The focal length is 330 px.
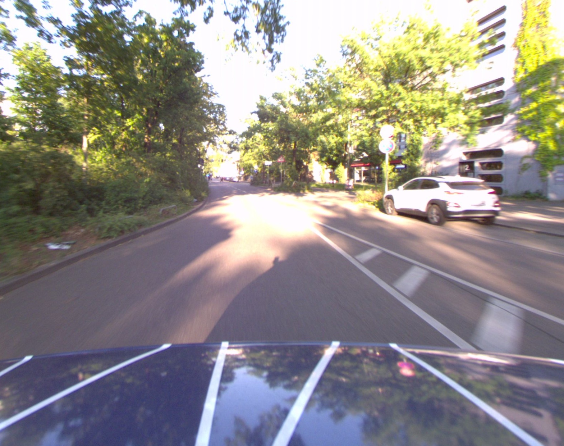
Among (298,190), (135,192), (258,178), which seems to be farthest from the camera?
(258,178)

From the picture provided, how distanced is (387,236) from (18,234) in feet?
29.1

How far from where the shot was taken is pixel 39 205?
689 cm

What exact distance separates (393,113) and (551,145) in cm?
888

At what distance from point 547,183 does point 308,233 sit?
52.7ft

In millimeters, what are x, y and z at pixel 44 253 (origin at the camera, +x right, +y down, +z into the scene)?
(-4688, 631, 5845)

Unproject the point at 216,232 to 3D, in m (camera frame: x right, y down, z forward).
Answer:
(-2.00, 0.26, 9.66)

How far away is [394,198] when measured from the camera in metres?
13.5

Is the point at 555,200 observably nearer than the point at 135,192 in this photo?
No

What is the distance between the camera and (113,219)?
9.27 metres

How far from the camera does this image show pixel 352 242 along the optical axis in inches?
332

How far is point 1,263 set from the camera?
4.67 meters

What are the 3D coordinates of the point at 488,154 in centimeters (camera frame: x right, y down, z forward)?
(1476, -524, 2667)

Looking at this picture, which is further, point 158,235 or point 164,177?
point 164,177

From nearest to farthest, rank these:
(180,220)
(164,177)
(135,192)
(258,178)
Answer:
(135,192)
(180,220)
(164,177)
(258,178)

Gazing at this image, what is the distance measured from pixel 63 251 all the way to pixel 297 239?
5380 millimetres

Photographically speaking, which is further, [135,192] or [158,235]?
[135,192]

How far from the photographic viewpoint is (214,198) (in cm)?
2262

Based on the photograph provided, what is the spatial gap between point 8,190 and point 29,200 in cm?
47

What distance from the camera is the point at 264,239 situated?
28.5 ft

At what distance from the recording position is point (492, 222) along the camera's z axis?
37.7 ft

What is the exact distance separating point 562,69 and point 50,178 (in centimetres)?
2354

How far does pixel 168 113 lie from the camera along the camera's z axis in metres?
15.1
